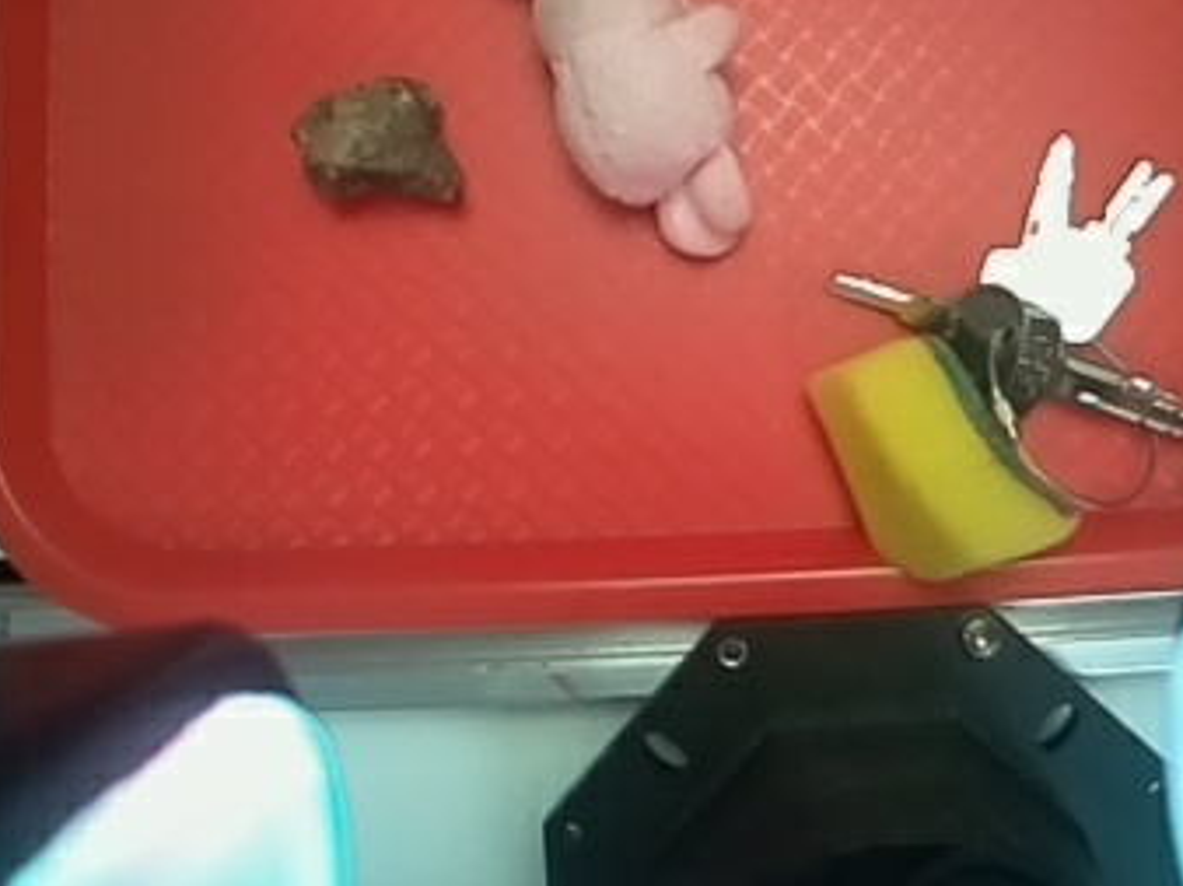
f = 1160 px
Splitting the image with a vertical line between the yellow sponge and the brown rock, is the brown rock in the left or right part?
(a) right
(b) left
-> (b)
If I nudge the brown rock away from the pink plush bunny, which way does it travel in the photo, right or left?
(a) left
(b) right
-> (a)
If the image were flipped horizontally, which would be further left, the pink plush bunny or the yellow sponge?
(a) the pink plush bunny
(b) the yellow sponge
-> (b)
